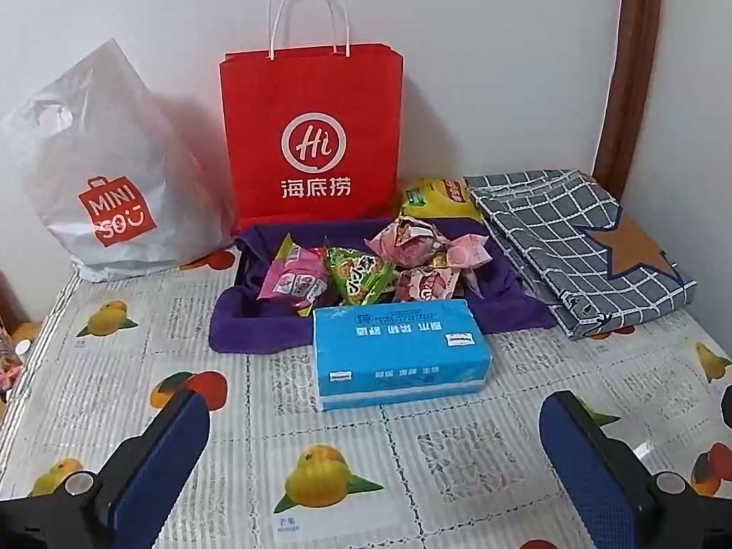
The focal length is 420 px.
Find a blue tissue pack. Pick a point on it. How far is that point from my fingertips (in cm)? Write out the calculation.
Where the fingertips would meet: pixel (373, 386), depth ~ 13.1 cm
Blue tissue pack: pixel (410, 349), depth ~ 36.3 cm
Forward = object depth - fingertip depth = 36.3 - 13.1 = 23.2 cm
Right of the fingertips ~ 3.2 cm
Down from the fingertips ~ 2.9 cm
Straight-line distance = sqrt(forward**2 + right**2 + down**2) = sqrt(23.2**2 + 3.2**2 + 2.9**2) = 23.6 cm
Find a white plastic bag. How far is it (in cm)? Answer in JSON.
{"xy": [104, 169], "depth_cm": 42.5}
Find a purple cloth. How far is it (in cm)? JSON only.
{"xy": [245, 324], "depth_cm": 41.8}
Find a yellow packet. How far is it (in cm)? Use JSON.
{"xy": [429, 197], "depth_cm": 64.8}
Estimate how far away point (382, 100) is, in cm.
50.4
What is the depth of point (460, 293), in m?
0.512
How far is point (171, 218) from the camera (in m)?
0.503
